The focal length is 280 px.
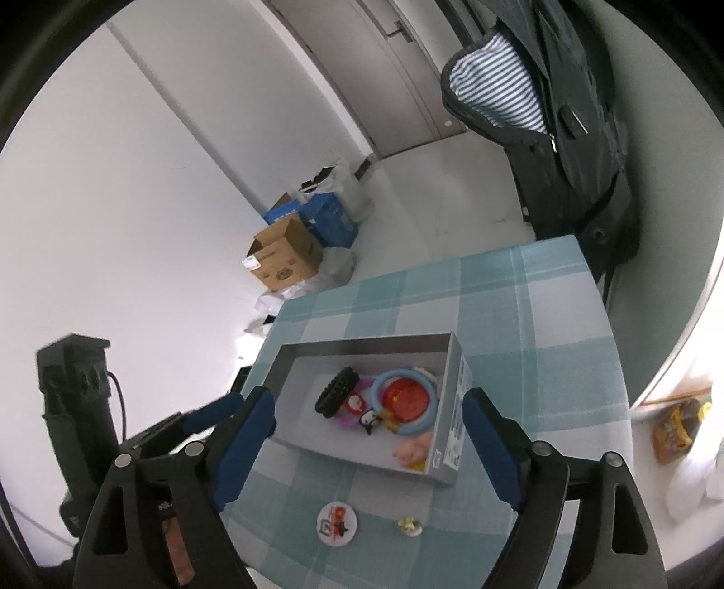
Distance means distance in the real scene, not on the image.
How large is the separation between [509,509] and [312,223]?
1.22 metres

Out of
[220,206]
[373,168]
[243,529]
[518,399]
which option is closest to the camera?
[518,399]

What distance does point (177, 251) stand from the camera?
2.880 ft

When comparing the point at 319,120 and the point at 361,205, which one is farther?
the point at 319,120

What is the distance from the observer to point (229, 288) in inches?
42.51

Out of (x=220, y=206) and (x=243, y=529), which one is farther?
(x=220, y=206)

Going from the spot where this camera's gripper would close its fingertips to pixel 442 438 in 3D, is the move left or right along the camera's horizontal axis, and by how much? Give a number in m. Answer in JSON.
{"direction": "right", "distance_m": 0.041}

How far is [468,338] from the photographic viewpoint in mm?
243

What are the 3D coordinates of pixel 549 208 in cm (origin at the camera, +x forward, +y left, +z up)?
(29.8, -24.0, 14.2)

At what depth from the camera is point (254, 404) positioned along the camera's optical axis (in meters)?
0.09

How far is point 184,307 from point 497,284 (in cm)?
105.7

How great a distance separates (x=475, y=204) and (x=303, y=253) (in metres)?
0.77

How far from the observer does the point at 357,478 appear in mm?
207

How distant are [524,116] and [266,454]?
0.48m

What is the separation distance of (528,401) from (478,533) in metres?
0.10

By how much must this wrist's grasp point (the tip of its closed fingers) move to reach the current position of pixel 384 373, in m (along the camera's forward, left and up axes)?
(0.105, -0.011, -0.013)

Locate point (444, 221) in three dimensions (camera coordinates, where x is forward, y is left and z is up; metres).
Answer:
(1.132, -0.320, 0.401)

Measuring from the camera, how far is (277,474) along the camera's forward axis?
24.5cm

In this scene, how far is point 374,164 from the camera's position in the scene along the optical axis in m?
2.19

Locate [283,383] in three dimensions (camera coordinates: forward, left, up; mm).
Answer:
(273, 89, -71)

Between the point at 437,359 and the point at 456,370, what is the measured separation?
3.4 cm

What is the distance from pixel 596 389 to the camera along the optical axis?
5.82 inches

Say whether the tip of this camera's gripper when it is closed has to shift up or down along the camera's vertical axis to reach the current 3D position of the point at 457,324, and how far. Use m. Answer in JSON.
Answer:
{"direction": "up", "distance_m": 0.027}

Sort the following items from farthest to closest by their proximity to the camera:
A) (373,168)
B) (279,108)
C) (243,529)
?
(373,168), (279,108), (243,529)

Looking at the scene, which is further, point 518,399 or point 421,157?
point 421,157

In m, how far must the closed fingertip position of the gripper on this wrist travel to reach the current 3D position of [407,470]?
0.05

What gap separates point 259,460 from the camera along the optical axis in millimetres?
268
